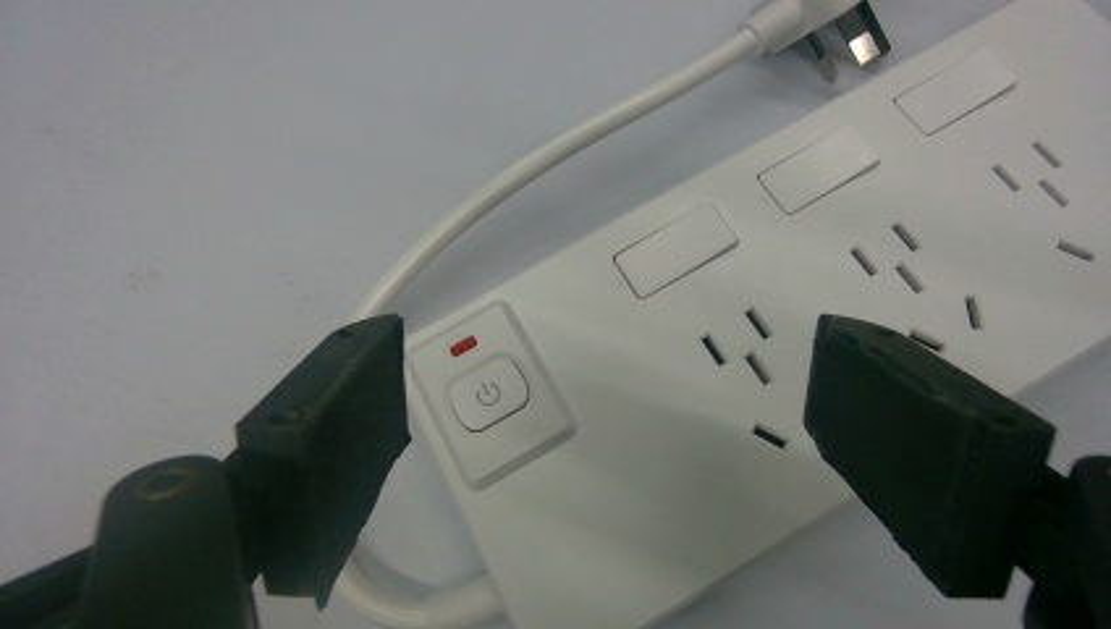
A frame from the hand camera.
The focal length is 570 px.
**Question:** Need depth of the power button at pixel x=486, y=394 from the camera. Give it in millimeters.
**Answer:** I'd estimate 135 millimeters.

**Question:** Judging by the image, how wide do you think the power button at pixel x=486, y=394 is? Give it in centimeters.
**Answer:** It measures about 1.7 centimeters.

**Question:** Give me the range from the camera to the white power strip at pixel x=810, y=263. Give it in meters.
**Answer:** 0.140 meters from the camera.

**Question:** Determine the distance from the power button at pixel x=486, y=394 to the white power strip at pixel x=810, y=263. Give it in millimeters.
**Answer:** About 85 millimeters apart.

